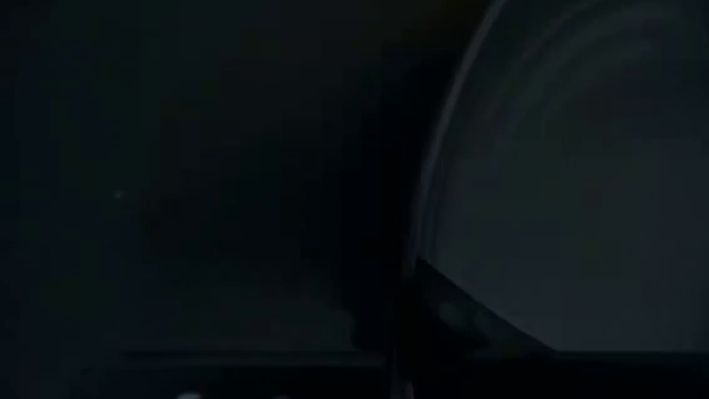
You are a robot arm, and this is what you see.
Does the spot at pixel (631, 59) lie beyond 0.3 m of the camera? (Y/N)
N
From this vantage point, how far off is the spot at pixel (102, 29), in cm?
The depth is 12.5 cm.
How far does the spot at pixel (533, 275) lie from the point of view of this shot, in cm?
That's 14.6 cm.
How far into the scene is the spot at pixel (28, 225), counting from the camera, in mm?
I'd say 123 mm.
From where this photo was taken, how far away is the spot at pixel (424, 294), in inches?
The spot at pixel (424, 294) sits about 3.2 in away.
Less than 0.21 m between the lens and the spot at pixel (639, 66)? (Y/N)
Y
